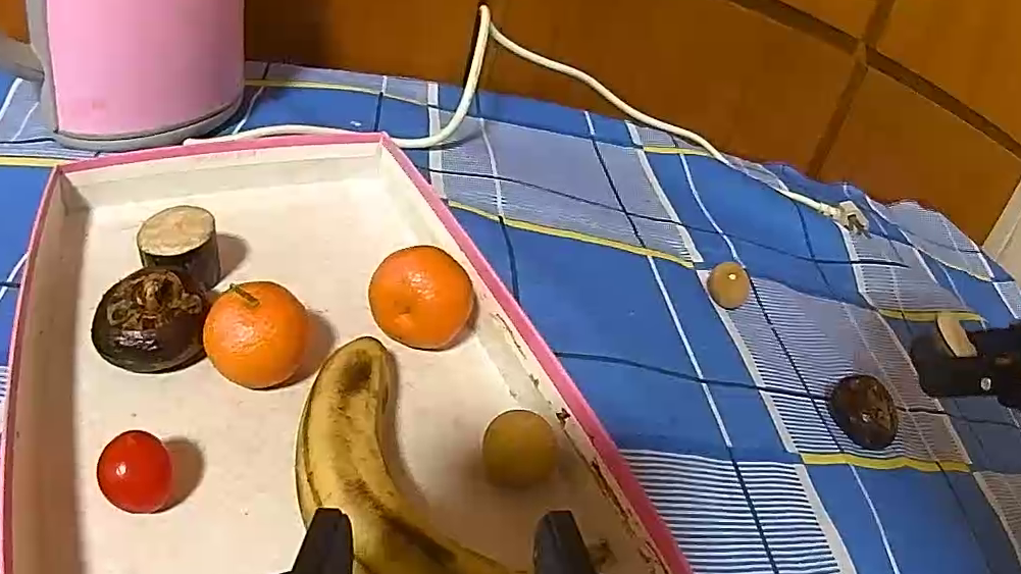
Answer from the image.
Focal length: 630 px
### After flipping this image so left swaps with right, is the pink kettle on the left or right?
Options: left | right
right

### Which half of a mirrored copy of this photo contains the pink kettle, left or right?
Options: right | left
right

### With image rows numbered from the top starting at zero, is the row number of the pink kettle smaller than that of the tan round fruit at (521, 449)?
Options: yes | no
yes

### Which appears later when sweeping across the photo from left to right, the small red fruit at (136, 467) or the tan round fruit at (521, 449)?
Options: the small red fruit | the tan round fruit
the tan round fruit

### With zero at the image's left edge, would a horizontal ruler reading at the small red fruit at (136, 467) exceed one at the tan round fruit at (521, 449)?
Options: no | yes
no

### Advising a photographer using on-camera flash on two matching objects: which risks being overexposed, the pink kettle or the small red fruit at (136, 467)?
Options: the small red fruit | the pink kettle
the small red fruit

